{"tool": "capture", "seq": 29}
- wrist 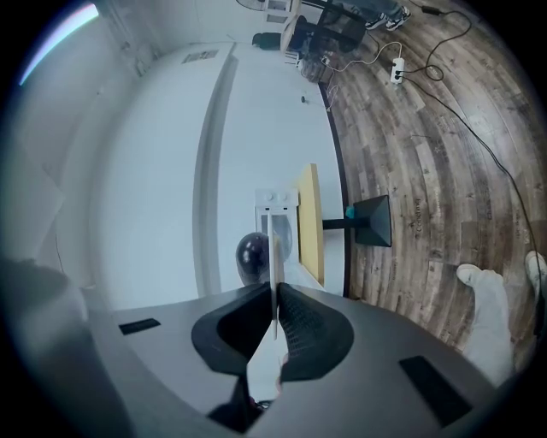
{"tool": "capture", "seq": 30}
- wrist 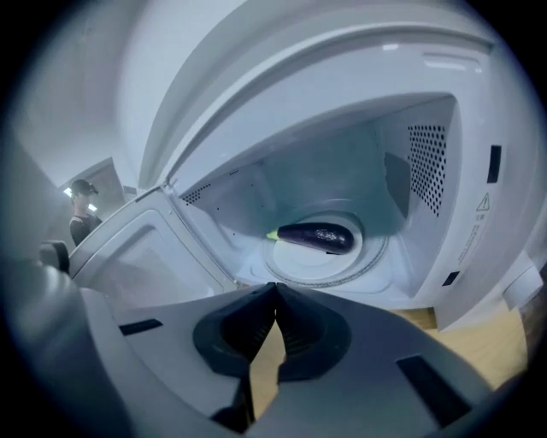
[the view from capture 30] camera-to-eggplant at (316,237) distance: 0.20 m
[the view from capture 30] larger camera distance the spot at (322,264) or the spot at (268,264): the spot at (268,264)
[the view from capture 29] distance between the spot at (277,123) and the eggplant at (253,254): 1.54 m
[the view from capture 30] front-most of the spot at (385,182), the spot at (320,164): the spot at (385,182)
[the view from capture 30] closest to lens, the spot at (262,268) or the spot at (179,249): the spot at (179,249)
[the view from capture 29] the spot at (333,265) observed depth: 1.20 m
